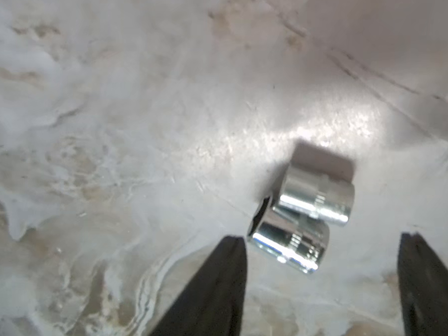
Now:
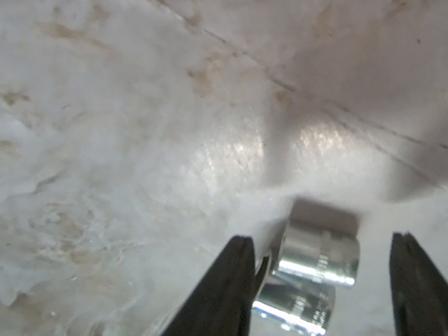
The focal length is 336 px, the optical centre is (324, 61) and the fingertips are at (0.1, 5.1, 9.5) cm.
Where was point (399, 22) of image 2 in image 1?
out of view
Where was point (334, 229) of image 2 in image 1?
[332, 173]
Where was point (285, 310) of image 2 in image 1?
[282, 244]
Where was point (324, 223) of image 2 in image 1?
[323, 167]
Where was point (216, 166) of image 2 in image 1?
[227, 107]
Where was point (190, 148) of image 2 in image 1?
[205, 87]
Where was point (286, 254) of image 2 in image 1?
[287, 191]
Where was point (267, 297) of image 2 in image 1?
[266, 231]
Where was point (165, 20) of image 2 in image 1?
out of view
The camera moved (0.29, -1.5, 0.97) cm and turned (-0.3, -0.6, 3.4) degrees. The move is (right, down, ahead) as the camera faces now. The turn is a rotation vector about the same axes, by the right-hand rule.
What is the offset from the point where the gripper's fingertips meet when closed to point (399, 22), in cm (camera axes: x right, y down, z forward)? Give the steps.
Match in image 1: out of view, so can't triangulate
Estimated depth ≈ 8.4 cm
Right of the camera = (x - centre x) * depth / focal length = (399 - 324) * 8.4 / 336 = 1.9 cm
Down from the camera = (y - centre y) * depth / focal length = (22 - 61) * 8.4 / 336 = -1.0 cm
Offset = (right, down, depth) - fingertips = (1.9, -1.0, 8.4) - (0.1, 5.1, 9.5) = (1.8, -6.1, -1.1) cm
Between the fingers? no
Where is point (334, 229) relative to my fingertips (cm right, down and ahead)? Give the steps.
Match in image 1: (332, 173)
Lens distortion: small
Corrected for the turn = (332, 173) rotated by (0.3, 0.6, -3.4) degrees = (342, 170)
Shift in y = 170 - 229 = -59 px
Pixels from centre = 170 - 61 = 109 px
Depth = (focal length * move down - pixels from centre * move ahead) / shift = (336 * (-1.5) - 109 * 0.97) / (-59) = (-504 - 105.73) / (-59) = -609.73 / (-59) = 10.3 cm
Right of the camera ≈ 0.3 cm
Down from the camera ≈ 4.8 cm
Offset = (right, down, depth) - fingertips = (0.3, 4.8, 10.3) - (0.1, 5.1, 9.5) = (0.2, -0.3, 0.8) cm
Between the fingers? maybe
